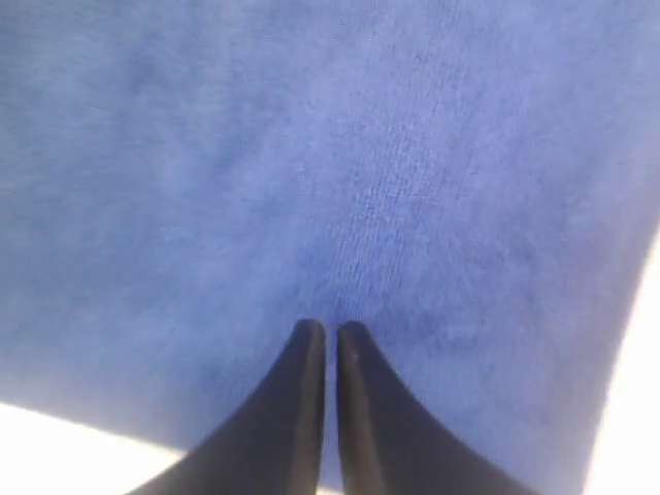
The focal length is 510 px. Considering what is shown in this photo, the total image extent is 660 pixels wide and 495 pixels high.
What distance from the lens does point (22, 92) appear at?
12.4 cm

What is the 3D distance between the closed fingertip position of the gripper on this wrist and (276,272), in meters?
0.026

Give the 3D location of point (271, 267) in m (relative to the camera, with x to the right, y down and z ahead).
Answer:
(-0.014, 0.011, 0.130)

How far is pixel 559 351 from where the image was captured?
13.0 centimetres

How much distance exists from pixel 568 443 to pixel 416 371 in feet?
0.146

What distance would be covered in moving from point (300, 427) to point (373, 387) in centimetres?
1.7

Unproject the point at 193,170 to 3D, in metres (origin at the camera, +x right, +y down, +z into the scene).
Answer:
(-0.034, -0.014, 0.127)

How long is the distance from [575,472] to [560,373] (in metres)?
0.029

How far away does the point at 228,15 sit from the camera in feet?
0.387

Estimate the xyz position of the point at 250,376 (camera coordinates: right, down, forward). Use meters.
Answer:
(-0.020, 0.039, 0.133)

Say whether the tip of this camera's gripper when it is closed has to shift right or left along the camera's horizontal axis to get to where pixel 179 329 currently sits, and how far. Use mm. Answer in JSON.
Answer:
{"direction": "left", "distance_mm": 38}

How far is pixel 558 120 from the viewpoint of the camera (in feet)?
0.388

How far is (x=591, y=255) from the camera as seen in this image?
12.5cm

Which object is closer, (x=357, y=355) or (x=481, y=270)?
(x=357, y=355)

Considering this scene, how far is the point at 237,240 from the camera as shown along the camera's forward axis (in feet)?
0.423

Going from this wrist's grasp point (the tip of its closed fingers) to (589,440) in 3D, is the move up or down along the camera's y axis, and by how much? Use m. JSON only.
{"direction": "down", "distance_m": 0.025}

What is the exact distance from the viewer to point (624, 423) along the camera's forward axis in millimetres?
135

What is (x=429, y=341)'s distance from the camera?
0.132 meters

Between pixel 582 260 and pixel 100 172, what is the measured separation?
0.395 ft

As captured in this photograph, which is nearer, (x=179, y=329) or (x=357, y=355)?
(x=357, y=355)

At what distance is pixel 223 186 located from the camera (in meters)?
0.127

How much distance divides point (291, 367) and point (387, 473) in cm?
3.3

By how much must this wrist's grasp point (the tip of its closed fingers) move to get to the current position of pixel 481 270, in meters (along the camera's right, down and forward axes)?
(0.039, -0.021, 0.007)
